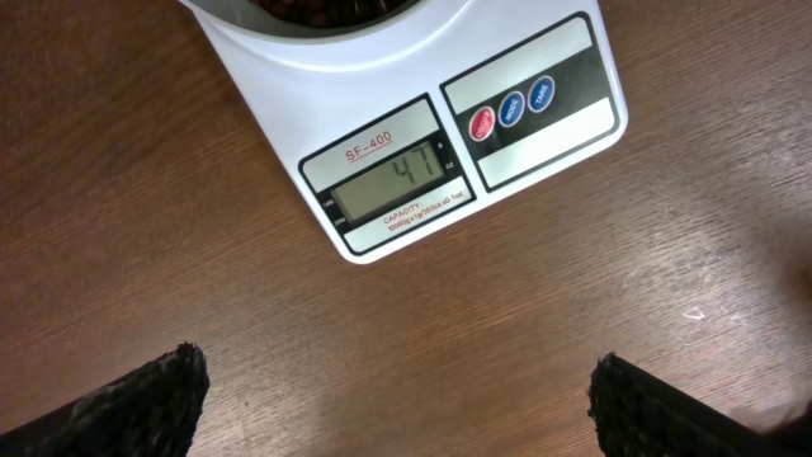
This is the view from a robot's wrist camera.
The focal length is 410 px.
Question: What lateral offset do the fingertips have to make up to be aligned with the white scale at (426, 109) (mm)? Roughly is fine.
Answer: Right: 9 mm.

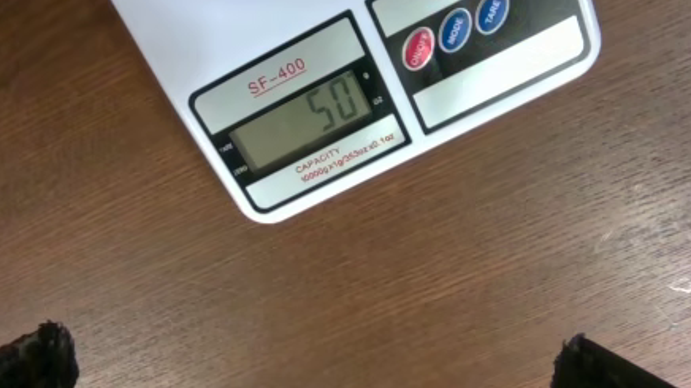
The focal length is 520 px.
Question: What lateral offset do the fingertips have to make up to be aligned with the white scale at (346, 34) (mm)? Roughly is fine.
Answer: Right: 8 mm.

